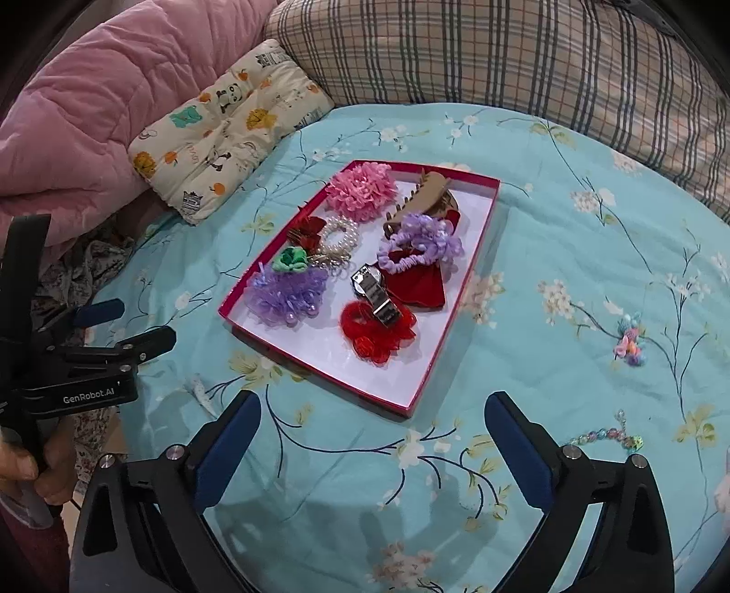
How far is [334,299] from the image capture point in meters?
0.270

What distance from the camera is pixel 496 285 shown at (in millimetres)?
241

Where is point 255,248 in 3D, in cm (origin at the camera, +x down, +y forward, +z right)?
(-8.5, 34.5, -15.2)

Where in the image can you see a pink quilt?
(78, 114)

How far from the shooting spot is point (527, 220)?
0.281 meters

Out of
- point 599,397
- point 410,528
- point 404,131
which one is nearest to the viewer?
point 410,528

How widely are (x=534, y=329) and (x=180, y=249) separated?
1.667 ft

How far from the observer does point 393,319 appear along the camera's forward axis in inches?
8.09

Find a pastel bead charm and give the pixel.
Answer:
(630,340)

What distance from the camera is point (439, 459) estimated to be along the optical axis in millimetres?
166

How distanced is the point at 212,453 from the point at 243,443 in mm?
24

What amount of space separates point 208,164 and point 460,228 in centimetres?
48.2

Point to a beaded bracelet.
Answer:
[602, 438]

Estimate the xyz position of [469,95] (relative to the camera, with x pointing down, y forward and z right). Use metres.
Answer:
(-0.388, 0.369, 0.178)

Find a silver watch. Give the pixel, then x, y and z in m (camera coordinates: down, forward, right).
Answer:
(377, 292), at (-0.017, 0.233, 0.006)

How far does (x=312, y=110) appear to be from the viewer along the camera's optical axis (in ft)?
1.622

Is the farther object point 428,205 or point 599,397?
point 428,205

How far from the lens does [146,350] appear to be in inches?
5.41

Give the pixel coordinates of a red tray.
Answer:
[320,365]

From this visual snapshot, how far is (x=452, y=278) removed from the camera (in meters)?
0.255

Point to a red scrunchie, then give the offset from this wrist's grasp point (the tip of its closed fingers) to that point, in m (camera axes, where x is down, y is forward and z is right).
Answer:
(377,331), offset (-0.022, 0.089, 0.004)

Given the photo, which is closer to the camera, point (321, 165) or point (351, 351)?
point (351, 351)

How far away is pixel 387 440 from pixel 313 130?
0.551m
